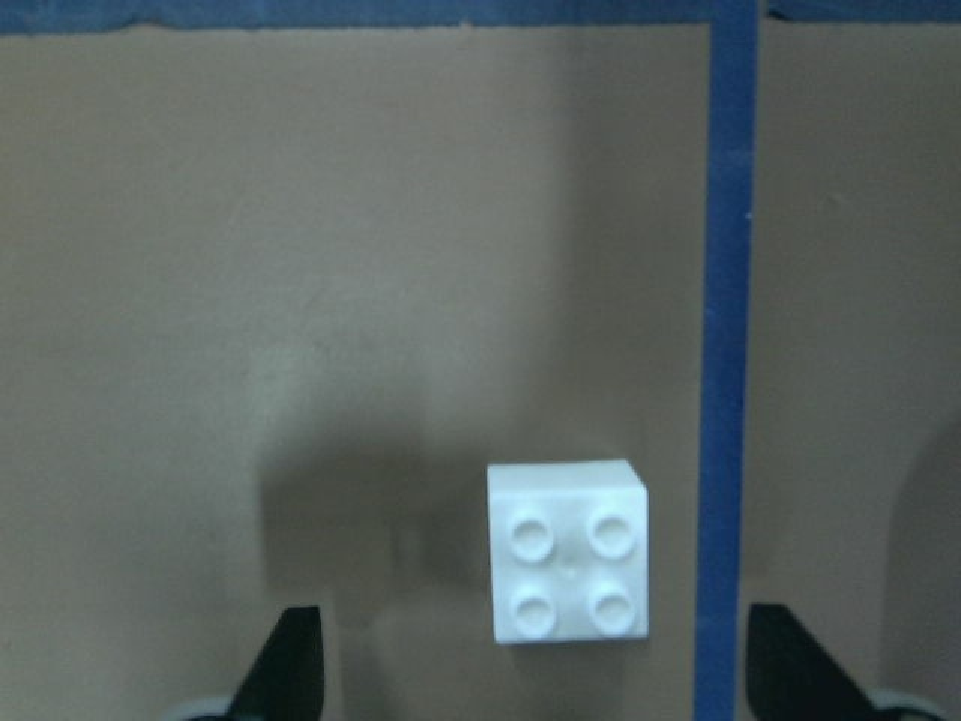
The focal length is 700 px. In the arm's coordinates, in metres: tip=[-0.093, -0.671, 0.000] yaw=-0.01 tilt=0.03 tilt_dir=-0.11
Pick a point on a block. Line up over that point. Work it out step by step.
Block: at (569, 553)
Where the gripper would land: (538, 613)
Offset right in the image ≈ 0.006 m
Offset up in the image ≈ 0.017 m
Image right, in the arm's axes = (cos(yaw), sin(yaw)) = (cos(-0.01), sin(-0.01)) = (1.000, -0.010)
Image up, in the arm's axes = (-sin(yaw), cos(yaw)) = (0.010, 1.000)
Move = offset right * image right + offset up * image up = 0.006 * (1.000, -0.010) + 0.017 * (0.010, 1.000) = (0.006, 0.017) m
Target = tip + move = (-0.093, -0.671) + (0.006, 0.017) = (-0.087, -0.654) m
Length of the move = sqrt(0.006^2 + 0.017^2) = 0.018 m
Lined up before moving (within 0.02 m)? 0.018 < 0.02, so yes
